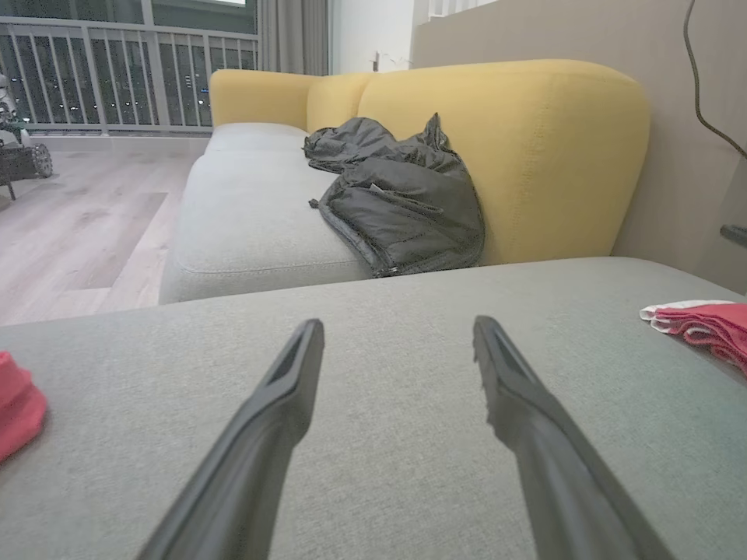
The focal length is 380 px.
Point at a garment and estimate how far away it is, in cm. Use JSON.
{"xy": [398, 204], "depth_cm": 66.1}
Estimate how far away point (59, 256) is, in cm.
130.2
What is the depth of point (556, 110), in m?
0.653
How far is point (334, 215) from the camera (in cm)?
69.2
